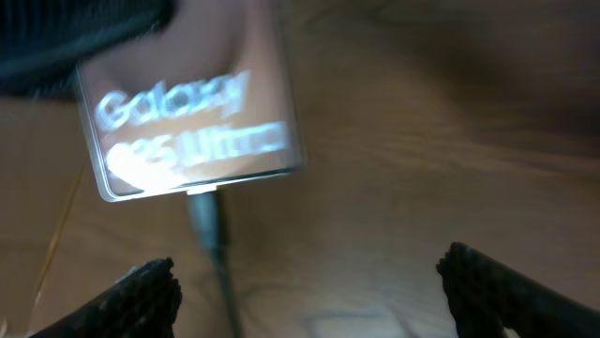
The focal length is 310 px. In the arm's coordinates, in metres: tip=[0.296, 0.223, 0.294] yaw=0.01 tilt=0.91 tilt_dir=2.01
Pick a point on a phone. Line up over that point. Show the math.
Phone: pixel (187, 122)
Where the gripper would land: (424, 286)
Offset right in the image ≈ -0.030 m
Offset up in the image ≈ 0.052 m
Image right, in the arm's axes = (cos(yaw), sin(yaw)) = (cos(0.01), sin(0.01)) = (1.000, 0.010)
Image up, in the arm's axes = (-sin(yaw), cos(yaw)) = (-0.010, 1.000)
Move = offset right · image right + offset up · image up = -0.030 · (1.000, 0.010) + 0.052 · (-0.010, 1.000) = (-0.031, 0.052) m
Goal = tip + move = (0.296, 0.223) + (-0.031, 0.052) = (0.265, 0.275) m
Distance to move = √((-0.031)² + 0.052²) = 0.061 m
Lined up before moving (within 0.02 m)? 0.061 ≥ 0.02, so no
